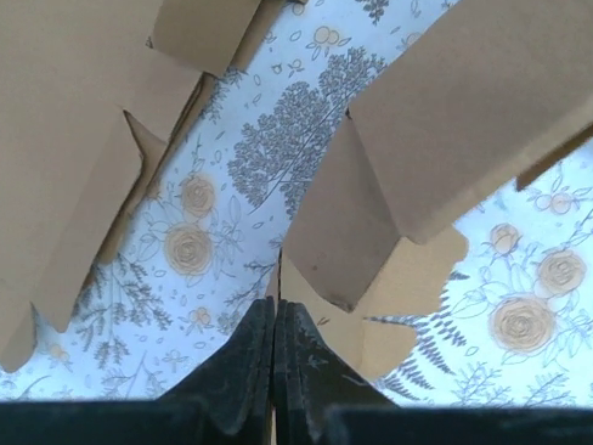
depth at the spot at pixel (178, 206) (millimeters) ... 389
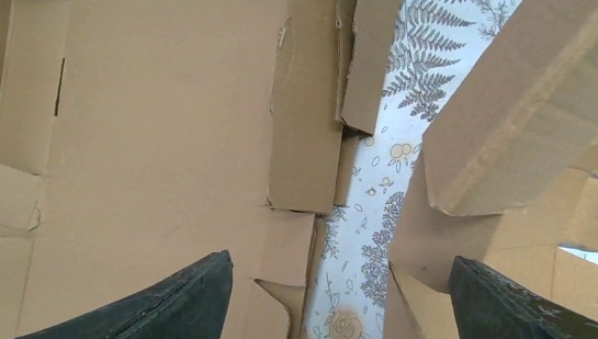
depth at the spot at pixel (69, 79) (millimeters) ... 499
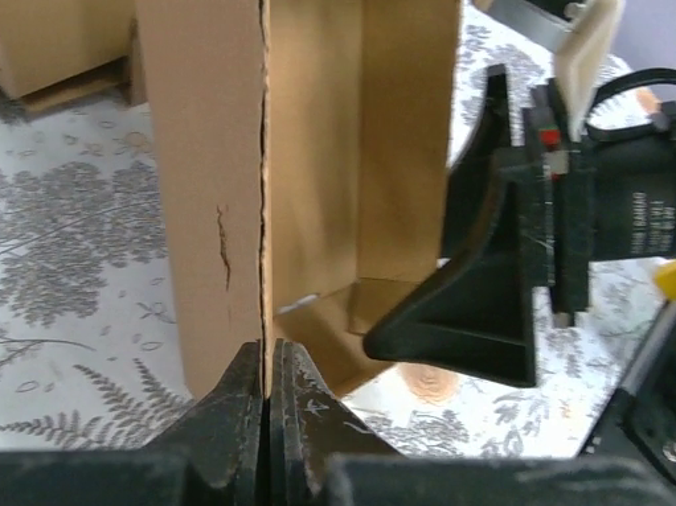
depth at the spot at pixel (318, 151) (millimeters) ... 297
